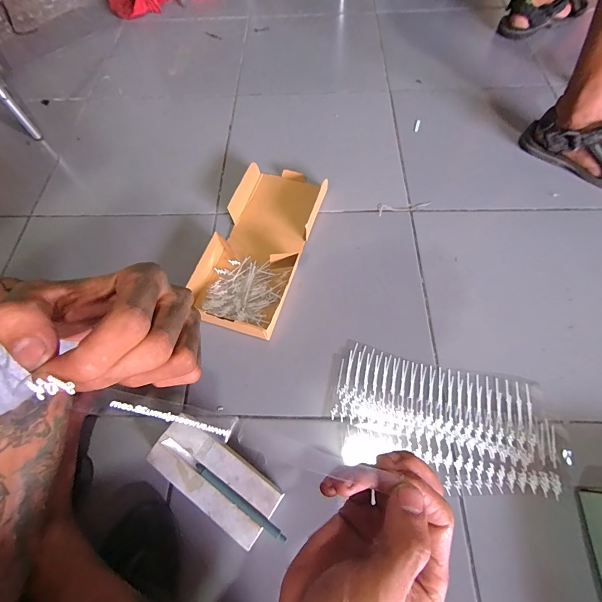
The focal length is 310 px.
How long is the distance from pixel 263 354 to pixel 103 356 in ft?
1.29

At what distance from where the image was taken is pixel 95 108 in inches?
31.70

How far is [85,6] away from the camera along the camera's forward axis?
39.70 inches

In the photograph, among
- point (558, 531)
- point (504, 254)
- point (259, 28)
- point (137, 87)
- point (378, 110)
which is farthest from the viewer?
point (259, 28)

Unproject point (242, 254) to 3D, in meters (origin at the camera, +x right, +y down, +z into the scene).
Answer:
(-0.115, -0.091, 0.607)

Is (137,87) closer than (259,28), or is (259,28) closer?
(137,87)

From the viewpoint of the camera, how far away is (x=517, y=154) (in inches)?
26.66

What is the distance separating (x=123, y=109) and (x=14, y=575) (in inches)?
36.72

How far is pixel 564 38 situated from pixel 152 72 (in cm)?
114.9

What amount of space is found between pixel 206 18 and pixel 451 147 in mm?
884

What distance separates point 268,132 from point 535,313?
0.68m

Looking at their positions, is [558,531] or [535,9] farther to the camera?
[535,9]

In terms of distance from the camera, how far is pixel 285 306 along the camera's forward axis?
565 mm

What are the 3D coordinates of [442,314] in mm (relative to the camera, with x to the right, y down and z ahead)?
(245, 23, 539)

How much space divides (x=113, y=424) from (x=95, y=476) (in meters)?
0.07

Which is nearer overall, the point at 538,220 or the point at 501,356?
the point at 501,356

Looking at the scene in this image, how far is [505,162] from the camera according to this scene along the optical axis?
0.67 meters

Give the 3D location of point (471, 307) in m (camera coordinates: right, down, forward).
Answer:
(0.297, 0.012, 0.540)

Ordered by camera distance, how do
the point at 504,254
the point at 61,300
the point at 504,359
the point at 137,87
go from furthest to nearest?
1. the point at 137,87
2. the point at 504,254
3. the point at 504,359
4. the point at 61,300

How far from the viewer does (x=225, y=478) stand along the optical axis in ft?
1.34

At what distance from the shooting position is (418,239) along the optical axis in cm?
60.8

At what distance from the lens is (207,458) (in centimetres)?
41.8

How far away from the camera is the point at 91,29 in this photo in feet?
3.18
